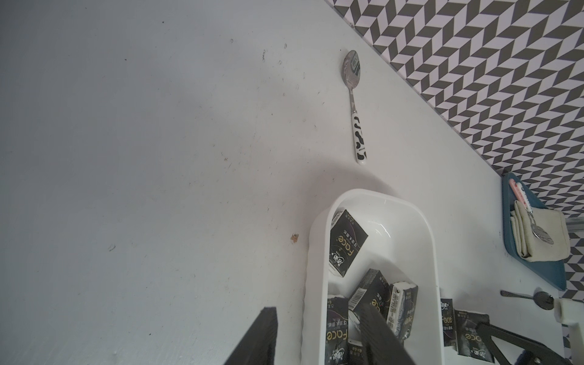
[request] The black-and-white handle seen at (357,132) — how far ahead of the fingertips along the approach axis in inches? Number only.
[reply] 10.9
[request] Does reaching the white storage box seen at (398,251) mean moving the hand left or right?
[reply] right
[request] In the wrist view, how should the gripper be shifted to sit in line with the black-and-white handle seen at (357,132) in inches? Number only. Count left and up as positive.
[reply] -3.6, 0.6
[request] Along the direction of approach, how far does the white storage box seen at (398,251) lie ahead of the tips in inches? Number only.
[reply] 6.7
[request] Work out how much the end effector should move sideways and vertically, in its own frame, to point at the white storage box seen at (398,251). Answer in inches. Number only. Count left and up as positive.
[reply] -5.7, -5.0
